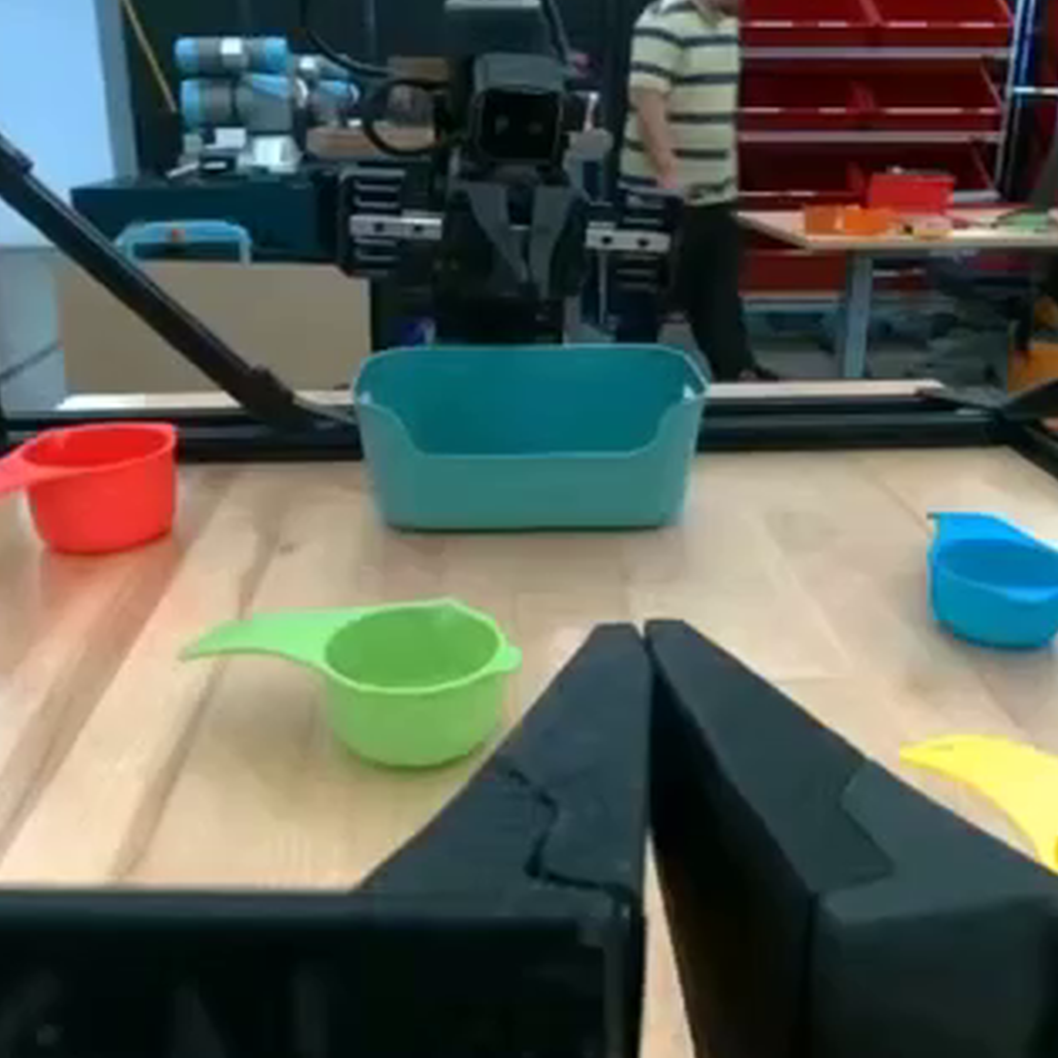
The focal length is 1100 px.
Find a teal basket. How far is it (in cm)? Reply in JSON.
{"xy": [510, 416], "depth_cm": 66.7}
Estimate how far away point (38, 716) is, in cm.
43.7
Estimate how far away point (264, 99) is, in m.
2.541
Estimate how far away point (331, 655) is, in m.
0.411
